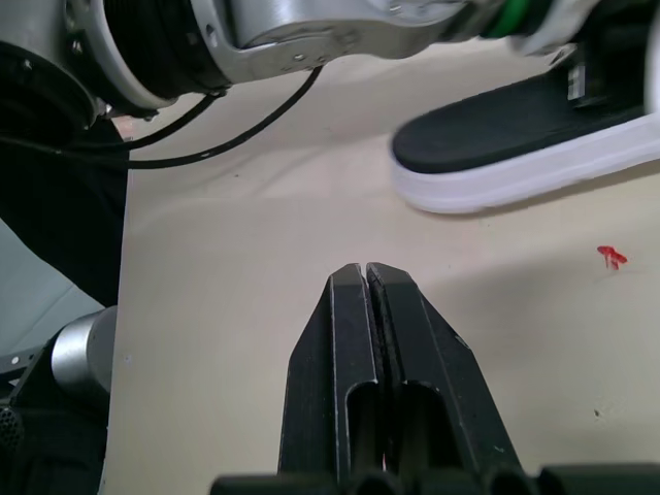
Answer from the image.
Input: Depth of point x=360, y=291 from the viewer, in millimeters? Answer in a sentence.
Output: The distance from the camera to point x=360, y=291 is 79 millimeters.
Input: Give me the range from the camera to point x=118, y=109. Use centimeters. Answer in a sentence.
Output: From the viewpoint of this photo, point x=118, y=109 is 19.2 centimeters away.
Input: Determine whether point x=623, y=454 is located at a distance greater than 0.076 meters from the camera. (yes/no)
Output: Yes.
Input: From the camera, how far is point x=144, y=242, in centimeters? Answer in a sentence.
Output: The distance between the lens and point x=144, y=242 is 24.6 centimeters.
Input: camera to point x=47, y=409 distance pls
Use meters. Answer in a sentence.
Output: From the lens, point x=47, y=409 is about 0.360 meters away.
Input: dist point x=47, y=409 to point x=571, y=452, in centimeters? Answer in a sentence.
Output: The distance separating point x=47, y=409 and point x=571, y=452 is roughly 41.1 centimeters.
